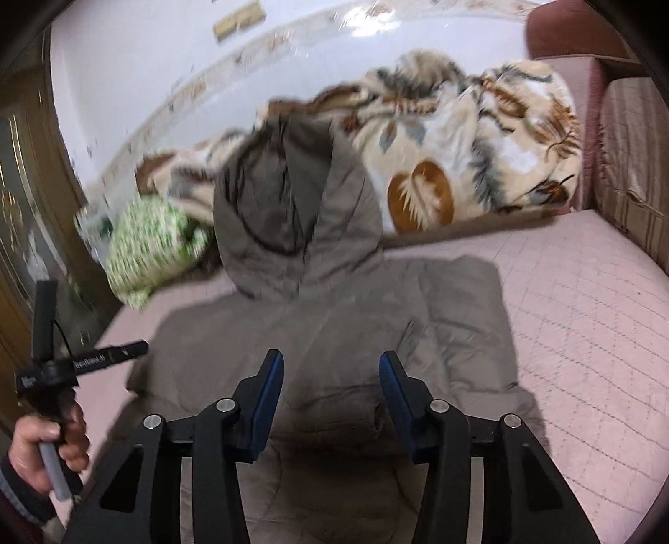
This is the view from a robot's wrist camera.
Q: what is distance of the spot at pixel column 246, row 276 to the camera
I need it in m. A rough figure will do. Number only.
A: 0.41
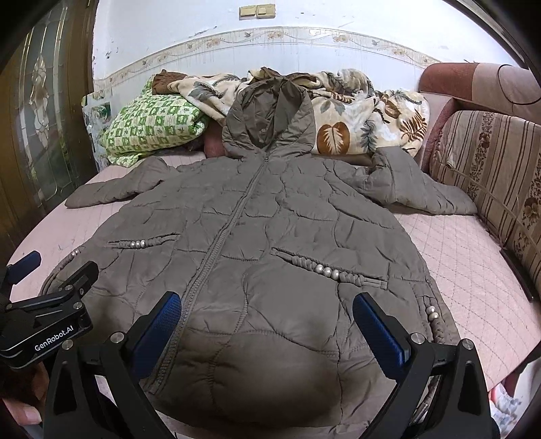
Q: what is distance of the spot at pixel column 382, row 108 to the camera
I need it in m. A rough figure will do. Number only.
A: 0.58
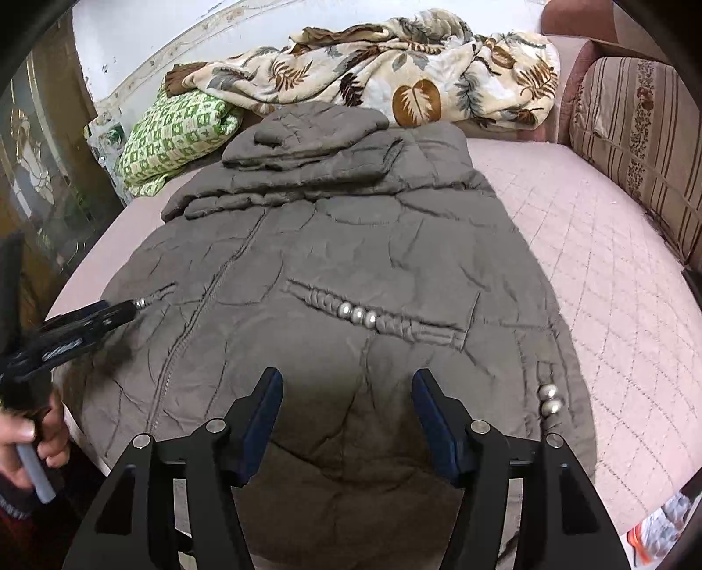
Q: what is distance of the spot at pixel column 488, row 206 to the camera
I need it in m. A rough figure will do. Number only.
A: 0.22
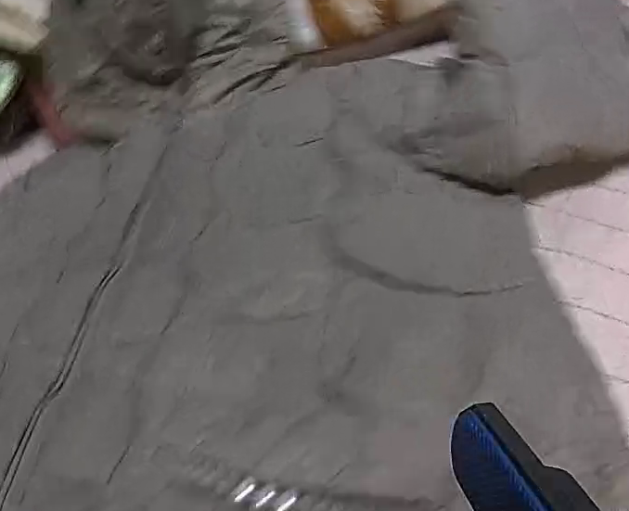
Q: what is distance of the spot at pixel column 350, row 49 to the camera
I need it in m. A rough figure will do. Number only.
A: 0.60
